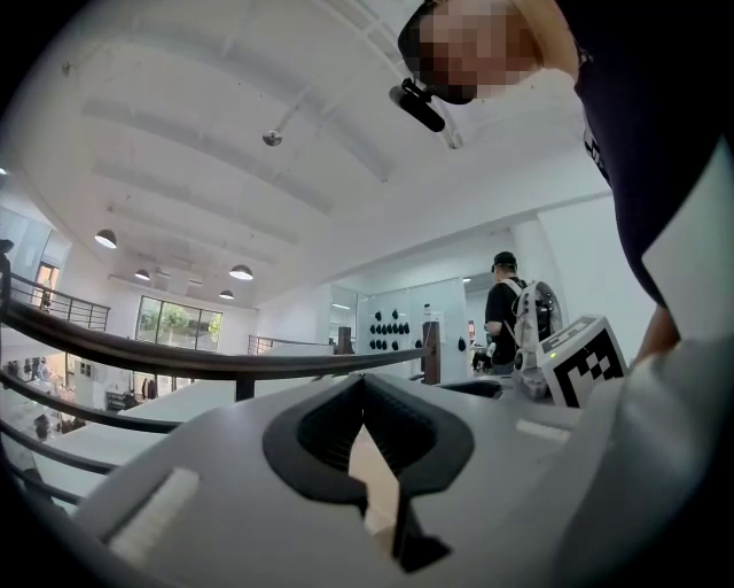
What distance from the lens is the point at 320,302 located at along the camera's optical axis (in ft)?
12.565

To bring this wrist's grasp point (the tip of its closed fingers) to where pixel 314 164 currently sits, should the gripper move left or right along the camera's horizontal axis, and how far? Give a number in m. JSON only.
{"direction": "left", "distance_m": 0.875}

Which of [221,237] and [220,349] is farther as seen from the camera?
[220,349]

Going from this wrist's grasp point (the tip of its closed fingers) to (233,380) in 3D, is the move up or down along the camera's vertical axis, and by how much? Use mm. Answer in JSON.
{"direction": "down", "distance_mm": 228}

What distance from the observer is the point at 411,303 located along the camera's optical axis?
426.0 cm

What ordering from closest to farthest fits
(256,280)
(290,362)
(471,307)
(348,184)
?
(290,362)
(348,184)
(471,307)
(256,280)

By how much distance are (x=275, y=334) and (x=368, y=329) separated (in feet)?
9.179

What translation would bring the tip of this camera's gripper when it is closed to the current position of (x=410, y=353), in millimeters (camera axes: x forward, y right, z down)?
(1164, 338, 418)

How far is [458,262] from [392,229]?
84.46 inches

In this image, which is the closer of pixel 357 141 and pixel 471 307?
pixel 357 141

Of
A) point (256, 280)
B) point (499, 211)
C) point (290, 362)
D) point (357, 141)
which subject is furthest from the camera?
point (256, 280)

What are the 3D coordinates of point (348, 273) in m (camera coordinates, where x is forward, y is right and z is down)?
(3.043, -0.303, -0.324)

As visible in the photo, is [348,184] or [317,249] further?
[317,249]

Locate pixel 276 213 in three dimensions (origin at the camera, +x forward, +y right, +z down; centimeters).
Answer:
(354.6, -203.3, -182.7)

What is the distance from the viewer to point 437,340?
5.711 ft

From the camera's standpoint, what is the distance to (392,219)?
2432 millimetres

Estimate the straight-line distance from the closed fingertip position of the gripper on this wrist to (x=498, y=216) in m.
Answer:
2.099

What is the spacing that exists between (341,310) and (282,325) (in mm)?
1736

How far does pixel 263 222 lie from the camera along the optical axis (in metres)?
3.787

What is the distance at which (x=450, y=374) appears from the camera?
3255mm

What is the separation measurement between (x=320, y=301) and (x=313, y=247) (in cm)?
126.8

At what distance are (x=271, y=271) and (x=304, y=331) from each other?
115.50 inches

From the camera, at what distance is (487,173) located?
156.7 cm

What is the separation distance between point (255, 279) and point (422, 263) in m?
5.983

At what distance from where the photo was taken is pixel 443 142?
1798 millimetres

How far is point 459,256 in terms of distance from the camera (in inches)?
143.76

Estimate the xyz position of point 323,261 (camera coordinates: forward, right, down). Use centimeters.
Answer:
(344.4, -83.8, -63.0)
